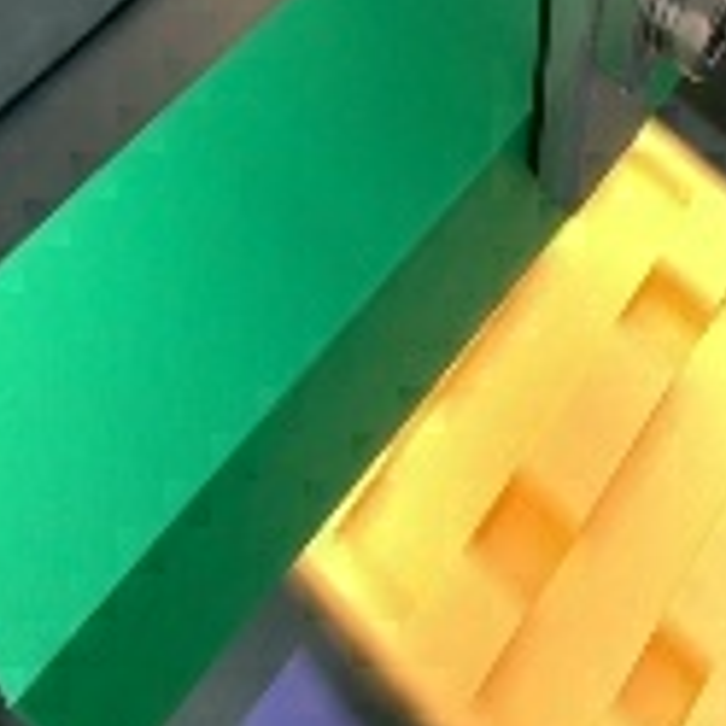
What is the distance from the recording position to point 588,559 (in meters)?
0.372

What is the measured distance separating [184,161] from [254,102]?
0.040 feet

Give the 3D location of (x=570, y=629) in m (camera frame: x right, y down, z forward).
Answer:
(0.082, 0.078, 0.363)

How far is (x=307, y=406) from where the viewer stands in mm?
124

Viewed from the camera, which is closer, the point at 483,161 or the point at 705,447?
the point at 483,161

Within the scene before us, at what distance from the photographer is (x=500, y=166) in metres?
0.133

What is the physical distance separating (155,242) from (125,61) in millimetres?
445

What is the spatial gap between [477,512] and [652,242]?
13.0 cm

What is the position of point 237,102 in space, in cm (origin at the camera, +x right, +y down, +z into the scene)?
(-1.8, -2.9, 13.3)

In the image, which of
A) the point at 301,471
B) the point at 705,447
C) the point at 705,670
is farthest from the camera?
the point at 705,447

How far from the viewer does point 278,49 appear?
137 millimetres

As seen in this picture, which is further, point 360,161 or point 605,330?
point 605,330

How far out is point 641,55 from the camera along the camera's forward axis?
0.390 feet

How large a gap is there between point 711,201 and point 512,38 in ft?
1.016

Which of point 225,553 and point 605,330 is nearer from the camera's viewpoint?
point 225,553

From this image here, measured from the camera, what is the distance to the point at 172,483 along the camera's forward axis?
113 mm

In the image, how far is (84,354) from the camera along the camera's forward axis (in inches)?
4.68

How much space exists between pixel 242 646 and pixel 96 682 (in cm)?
30.4

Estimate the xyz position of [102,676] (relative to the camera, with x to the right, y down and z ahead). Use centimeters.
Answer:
(-3.2, 2.8, 11.7)

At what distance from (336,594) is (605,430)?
12.1 centimetres

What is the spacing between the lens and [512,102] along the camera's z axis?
0.435 ft

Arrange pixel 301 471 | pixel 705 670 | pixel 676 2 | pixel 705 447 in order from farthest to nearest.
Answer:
1. pixel 705 447
2. pixel 705 670
3. pixel 301 471
4. pixel 676 2

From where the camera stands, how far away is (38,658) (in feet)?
0.348
